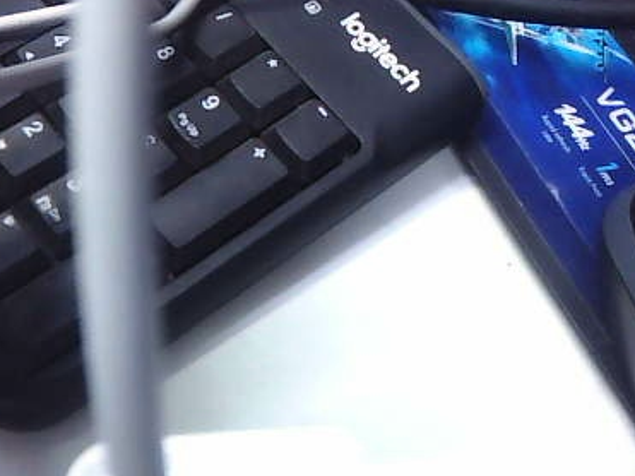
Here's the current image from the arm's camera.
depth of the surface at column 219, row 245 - 181mm.
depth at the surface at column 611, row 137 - 222mm.
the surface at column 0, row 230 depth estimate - 177mm.
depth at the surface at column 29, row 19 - 203mm.
